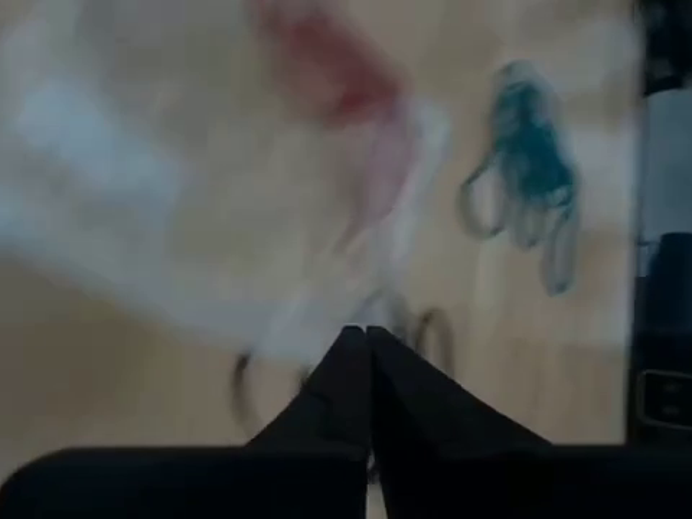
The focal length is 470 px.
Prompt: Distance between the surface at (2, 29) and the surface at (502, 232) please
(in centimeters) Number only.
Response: 25.8

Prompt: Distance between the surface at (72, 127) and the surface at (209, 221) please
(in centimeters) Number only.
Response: 5.0

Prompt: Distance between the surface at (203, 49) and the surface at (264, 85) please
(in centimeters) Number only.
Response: 2.6

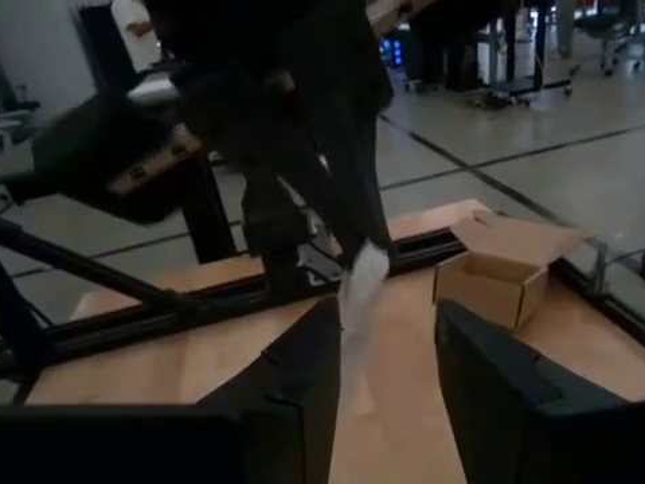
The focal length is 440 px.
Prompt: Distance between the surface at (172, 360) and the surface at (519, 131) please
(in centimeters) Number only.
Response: 341.0

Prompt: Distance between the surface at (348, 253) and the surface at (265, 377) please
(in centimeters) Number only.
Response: 7.6

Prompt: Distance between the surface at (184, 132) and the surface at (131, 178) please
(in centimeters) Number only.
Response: 2.9

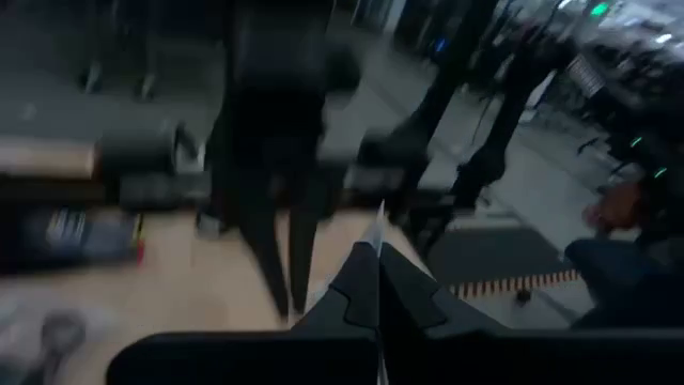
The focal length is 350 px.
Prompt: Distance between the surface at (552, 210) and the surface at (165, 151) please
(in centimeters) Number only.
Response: 320.8

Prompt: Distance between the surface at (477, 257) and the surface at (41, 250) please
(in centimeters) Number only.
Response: 191.1

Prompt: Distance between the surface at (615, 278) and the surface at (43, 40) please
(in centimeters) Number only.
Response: 378.2

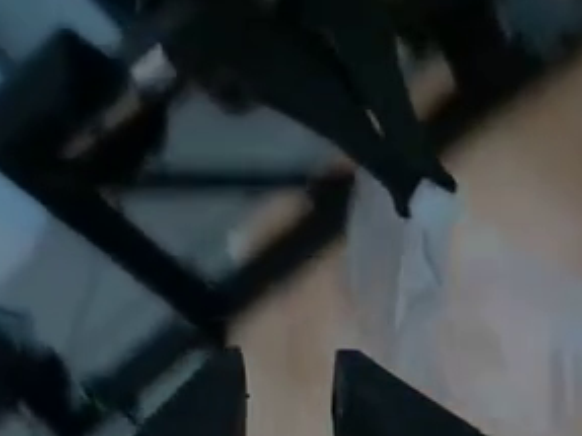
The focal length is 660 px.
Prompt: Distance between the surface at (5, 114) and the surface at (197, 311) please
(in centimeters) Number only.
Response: 51.5

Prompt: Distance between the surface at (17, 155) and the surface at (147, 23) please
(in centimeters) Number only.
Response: 5.4

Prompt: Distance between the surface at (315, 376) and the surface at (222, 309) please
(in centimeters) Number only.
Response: 18.9

